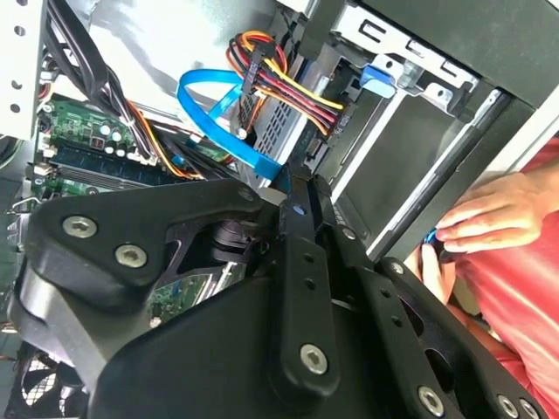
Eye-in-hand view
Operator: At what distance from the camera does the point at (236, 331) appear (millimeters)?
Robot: Approximately 69 millimeters
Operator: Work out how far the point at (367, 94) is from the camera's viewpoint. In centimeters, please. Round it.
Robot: Approximately 18 centimeters
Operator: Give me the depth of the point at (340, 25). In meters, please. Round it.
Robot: Approximately 0.14 meters
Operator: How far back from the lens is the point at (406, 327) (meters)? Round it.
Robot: Approximately 0.08 meters
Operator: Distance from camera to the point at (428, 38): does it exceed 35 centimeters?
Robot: No
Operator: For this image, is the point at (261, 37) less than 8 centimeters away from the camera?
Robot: No
